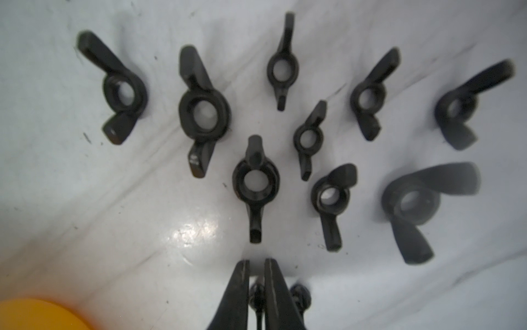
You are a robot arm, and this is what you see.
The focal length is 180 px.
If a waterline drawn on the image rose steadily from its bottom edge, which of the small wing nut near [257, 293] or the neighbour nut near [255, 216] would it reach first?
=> the small wing nut
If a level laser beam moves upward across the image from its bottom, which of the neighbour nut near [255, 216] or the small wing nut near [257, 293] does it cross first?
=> the small wing nut
